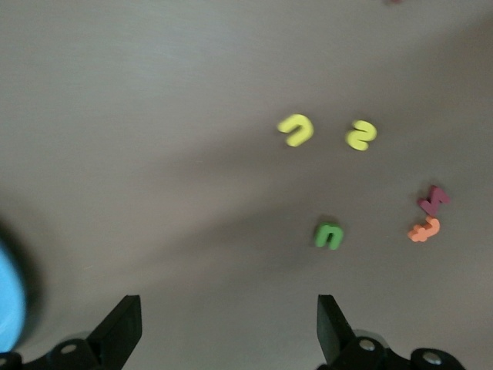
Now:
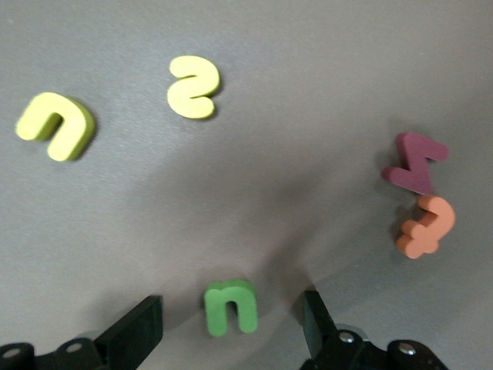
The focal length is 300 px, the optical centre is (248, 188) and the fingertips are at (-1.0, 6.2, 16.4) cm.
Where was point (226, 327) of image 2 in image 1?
[324, 244]
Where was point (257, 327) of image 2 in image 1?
[337, 248]
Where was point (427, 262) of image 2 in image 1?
[419, 245]
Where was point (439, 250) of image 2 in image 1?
[426, 242]
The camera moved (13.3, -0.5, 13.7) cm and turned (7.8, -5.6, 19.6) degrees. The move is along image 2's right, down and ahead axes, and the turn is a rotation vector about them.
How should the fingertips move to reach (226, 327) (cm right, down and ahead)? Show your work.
Same point in image 1: (324, 244)
Lens distortion: small
With the camera's turn undone = (324, 244) rotated by (-7.8, 5.6, -19.6) degrees = (381, 253)
Disparity in x = 381 - 226 = 155 px
Pixels from centre = 381 - 248 = 133 px
Depth = (focal length * move right - pixels from centre * move ahead) / disparity = (300 * 13.3 - 133 * 13.7) / 155 = (3990 - 1822.1) / 155 = 2167.9 / 155 = 14.0 cm
Right of the camera = (x - centre x) * depth / focal length = (226 - 248) * 14.0 / 300 = -1.0 cm
Down from the camera = (y - centre y) * depth / focal length = (327 - 188) * 14.0 / 300 = 6.5 cm
Offset = (right, down, depth) - fingertips = (-1.0, 6.5, 14.0) - (-1.0, 6.2, 16.4) = (0.0, 0.3, -2.4) cm
Between the fingers? yes
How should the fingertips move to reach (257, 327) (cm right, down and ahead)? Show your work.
Same point in image 1: (337, 248)
Lens distortion: small
With the camera's turn undone = (337, 248) rotated by (-7.8, 5.6, -19.6) degrees = (396, 253)
Disparity in x = 396 - 257 = 139 px
Pixels from centre = 396 - 248 = 148 px
Depth = (focal length * move right - pixels from centre * move ahead) / disparity = (300 * 13.3 - 148 * 13.7) / 139 = (3990 - 2027.6) / 139 = 1962.4 / 139 = 14.1 cm
Right of the camera = (x - centre x) * depth / focal length = (257 - 248) * 14.1 / 300 = 0.4 cm
Down from the camera = (y - centre y) * depth / focal length = (327 - 188) * 14.1 / 300 = 6.5 cm
Offset = (right, down, depth) - fingertips = (0.4, 6.5, 14.1) - (-1.0, 6.2, 16.4) = (1.4, 0.3, -2.3) cm
Between the fingers? yes
